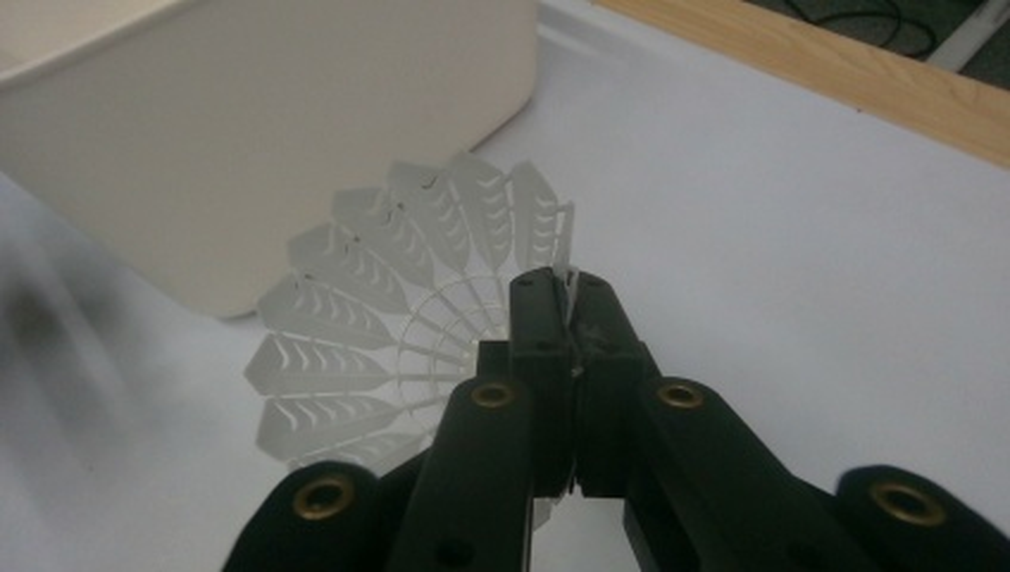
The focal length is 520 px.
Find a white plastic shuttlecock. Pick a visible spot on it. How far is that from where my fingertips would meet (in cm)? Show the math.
Where the fingertips would meet: at (545, 315), depth ≈ 11.2 cm
White plastic shuttlecock: at (384, 308), depth ≈ 16.0 cm
Ahead = object depth − fingertip depth = 16.0 − 11.2 = 4.8 cm
Right of the fingertips ≈ -4.6 cm
Down from the fingertips ≈ 0.1 cm
Total distance = √(ahead² + right² + down²) = √(4.8² + (-4.6)² + 0.1²) = 6.6 cm
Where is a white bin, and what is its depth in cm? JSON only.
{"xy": [198, 113], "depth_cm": 17.6}
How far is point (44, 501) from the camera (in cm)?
22.5
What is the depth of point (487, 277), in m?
0.168
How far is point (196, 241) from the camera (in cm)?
21.0
